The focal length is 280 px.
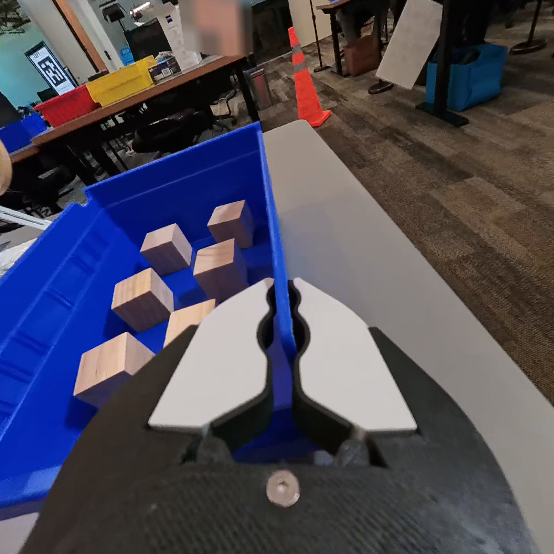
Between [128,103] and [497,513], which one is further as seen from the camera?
[128,103]

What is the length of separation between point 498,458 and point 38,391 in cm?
28.4

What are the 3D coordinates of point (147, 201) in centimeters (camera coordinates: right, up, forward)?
(-14.8, 8.5, 33.3)

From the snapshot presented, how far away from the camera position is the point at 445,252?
1140mm

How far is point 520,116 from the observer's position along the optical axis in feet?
5.602

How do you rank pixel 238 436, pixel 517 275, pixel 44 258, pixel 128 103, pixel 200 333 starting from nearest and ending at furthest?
pixel 238 436, pixel 200 333, pixel 44 258, pixel 517 275, pixel 128 103

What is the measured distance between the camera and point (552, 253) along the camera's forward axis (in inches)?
38.65

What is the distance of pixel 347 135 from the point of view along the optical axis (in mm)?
2323

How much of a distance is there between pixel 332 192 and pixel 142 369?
12.85 inches

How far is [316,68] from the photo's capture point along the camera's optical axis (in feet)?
14.694

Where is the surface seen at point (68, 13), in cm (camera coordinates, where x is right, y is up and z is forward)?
(-342.1, 434.1, 504.5)

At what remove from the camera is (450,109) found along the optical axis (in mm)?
2056

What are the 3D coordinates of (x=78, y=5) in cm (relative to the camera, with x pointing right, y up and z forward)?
(-350.7, 481.9, 544.0)

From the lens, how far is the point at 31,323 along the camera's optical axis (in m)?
0.210

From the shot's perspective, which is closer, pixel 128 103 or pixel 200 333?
pixel 200 333

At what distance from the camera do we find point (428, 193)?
1456mm

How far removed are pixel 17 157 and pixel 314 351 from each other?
2.094 meters

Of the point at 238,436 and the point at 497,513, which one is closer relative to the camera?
the point at 497,513

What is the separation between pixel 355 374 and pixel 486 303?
3.621 feet

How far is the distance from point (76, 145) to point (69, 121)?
12.3cm

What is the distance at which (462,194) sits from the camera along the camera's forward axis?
4.479 feet

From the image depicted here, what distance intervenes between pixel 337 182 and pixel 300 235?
0.112 meters

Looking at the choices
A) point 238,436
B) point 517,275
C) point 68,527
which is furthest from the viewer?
point 517,275
